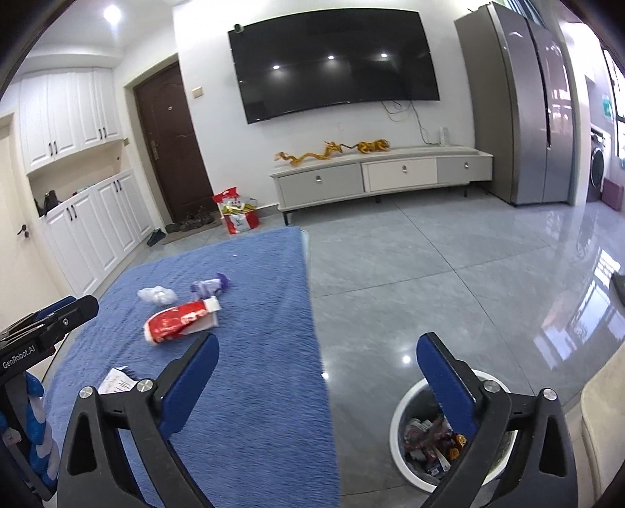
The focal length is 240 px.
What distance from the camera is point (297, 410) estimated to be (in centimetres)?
19.5

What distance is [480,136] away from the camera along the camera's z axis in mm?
1545

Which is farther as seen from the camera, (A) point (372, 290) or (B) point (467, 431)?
(A) point (372, 290)

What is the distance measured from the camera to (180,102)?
1.883 meters

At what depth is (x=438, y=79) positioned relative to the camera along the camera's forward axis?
1377 millimetres

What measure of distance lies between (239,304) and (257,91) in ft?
5.731

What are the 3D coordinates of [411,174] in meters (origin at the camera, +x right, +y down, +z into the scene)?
(0.695, -0.678, 1.599)

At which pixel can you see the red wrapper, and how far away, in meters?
(178, 322), 0.282 meters

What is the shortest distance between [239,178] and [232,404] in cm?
194.3

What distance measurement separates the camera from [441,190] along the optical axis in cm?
186.1

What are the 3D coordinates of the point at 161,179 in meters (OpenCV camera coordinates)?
(-1.900, -1.044, 2.351)

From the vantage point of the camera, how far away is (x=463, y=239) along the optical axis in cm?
119.5

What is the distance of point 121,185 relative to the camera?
6.088 feet

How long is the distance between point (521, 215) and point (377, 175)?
1.180 m

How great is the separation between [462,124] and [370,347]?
6.782 feet

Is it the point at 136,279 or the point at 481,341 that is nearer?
the point at 136,279

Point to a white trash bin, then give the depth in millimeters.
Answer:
[406, 410], 358 millimeters

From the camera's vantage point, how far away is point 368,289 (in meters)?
1.024

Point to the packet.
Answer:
(117, 381)

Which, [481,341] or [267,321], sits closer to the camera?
[267,321]
